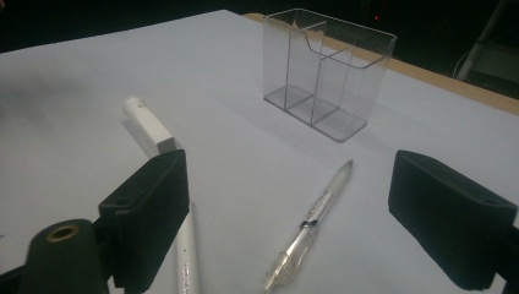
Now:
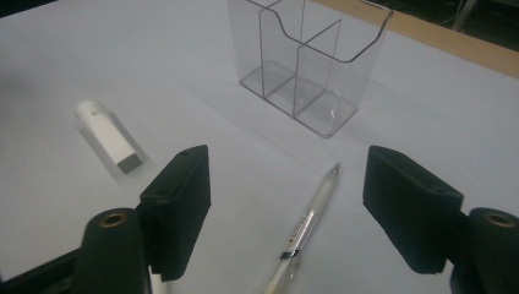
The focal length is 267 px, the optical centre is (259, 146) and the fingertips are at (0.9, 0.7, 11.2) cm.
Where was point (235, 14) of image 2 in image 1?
[269, 39]
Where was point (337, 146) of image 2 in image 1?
[349, 149]
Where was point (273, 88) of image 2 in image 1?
[294, 103]
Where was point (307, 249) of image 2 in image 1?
[324, 223]
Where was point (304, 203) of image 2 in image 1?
[321, 188]
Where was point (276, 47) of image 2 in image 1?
[301, 65]
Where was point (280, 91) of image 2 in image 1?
[300, 105]
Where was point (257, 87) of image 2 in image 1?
[280, 101]
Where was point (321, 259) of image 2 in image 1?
[336, 233]
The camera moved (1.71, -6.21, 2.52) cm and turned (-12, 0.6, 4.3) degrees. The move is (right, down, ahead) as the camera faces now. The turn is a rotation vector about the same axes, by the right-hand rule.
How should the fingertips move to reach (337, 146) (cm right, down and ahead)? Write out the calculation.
Same point in image 1: (349, 149)
Lens distortion: small
Without the rotation = (349, 149) rotated by (12, -0.6, -4.3) degrees = (346, 86)
Parallax in y = 86 - 146 = -60 px
Pixels from centre = 86 - 146 = -60 px
Depth = (focal length · move down - pixels from centre · move ahead) / parallax = (267 · (-6.21) - (-60) · 2.52) / (-60) = (-1658.07 - (-151.2)) / (-60) = -1506.87 / (-60) = 25.1 cm
Right of the camera = (x - centre x) · depth / focal length = (337 - 259) · 25.1 / 267 = 7.3 cm
Down from the camera = (y - centre y) · depth / focal length = (146 - 146) · 25.1 / 267 = 0.0 cm
Offset = (right, down, depth) - fingertips = (7.3, 0.0, 25.1) - (0.9, 0.7, 11.2) = (6.4, -0.7, 13.9) cm
Would closing now pinch that exact spot? no
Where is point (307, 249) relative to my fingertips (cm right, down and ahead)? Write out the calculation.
Same point in image 1: (324, 223)
Lens distortion: small
Without the rotation = (324, 223) rotated by (12, -0.6, -4.3) degrees = (322, 160)
Parallax in y = 160 - 249 = -89 px
Pixels from centre = 160 - 146 = 14 px
Depth = (focal length · move down - pixels from centre · move ahead) / parallax = (267 · (-6.21) - 14 · 2.52) / (-89) = (-1658.07 - 35.28) / (-89) = -1693.35 / (-89) = 19.0 cm
Right of the camera = (x - centre x) · depth / focal length = (307 - 259) · 19.0 / 267 = 3.4 cm
Down from the camera = (y - centre y) · depth / focal length = (249 - 146) · 19.0 / 267 = 7.3 cm
Offset = (right, down, depth) - fingertips = (3.4, 7.3, 19.0) - (0.9, 0.7, 11.2) = (2.5, 6.6, 7.8) cm
Would closing now pinch that exact spot? no
